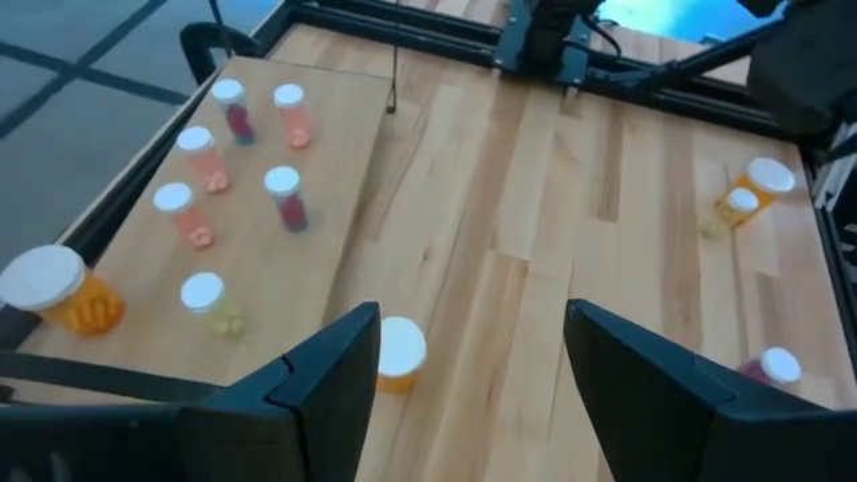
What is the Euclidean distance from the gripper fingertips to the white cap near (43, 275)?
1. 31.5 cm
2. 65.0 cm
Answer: 1
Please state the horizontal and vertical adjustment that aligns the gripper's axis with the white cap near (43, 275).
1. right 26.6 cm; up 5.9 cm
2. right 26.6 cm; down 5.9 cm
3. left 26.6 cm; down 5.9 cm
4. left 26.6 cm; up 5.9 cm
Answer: 3
